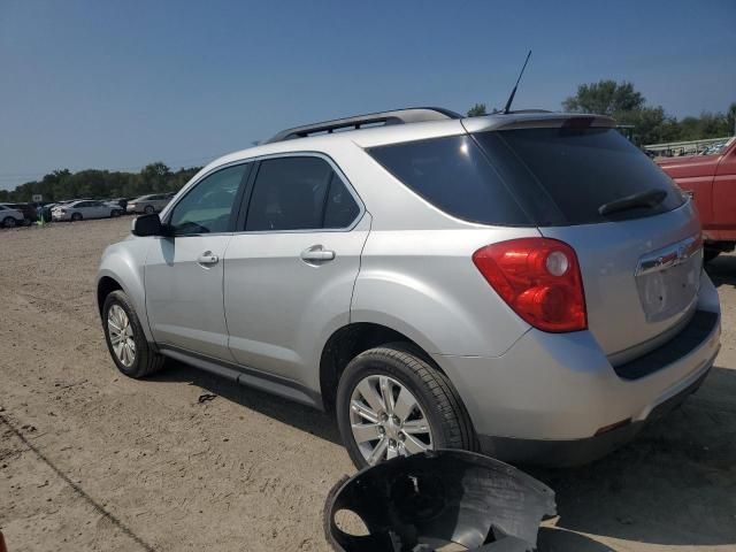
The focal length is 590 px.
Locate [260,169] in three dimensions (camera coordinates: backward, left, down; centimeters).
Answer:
(-373, 68, -67)

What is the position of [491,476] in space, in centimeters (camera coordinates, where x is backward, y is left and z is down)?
(-249, -52, 84)

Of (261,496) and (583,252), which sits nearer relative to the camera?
(583,252)

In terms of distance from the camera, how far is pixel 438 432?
8.48 ft

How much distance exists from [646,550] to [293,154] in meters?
2.67

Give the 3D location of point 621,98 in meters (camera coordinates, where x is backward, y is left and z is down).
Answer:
(-79.25, -33.95, -23.79)

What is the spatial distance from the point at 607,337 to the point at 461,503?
3.12ft

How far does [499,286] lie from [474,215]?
35 centimetres

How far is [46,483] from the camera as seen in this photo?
3.36m

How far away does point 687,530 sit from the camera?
2559mm

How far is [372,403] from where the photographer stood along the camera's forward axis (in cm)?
288

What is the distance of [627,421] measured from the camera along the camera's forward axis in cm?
242

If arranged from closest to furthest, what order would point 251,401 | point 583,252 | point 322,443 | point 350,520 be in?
point 583,252 < point 350,520 < point 322,443 < point 251,401

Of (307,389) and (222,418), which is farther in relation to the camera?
(222,418)

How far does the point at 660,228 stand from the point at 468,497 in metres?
1.50

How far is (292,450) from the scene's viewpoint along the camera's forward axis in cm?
359

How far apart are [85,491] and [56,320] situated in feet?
16.4

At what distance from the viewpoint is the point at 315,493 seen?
10.1 feet

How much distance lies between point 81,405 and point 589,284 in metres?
3.89

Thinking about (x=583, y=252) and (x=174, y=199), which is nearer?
(x=583, y=252)

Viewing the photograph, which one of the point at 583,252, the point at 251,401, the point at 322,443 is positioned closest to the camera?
the point at 583,252

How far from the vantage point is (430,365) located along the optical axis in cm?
266

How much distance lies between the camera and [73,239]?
22.4 m
